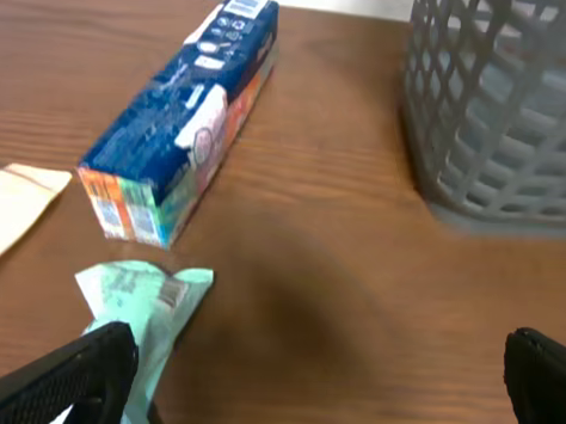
lateral correction for the teal packet = Left.
tool tip to the teal packet along axis = 0.10 metres.
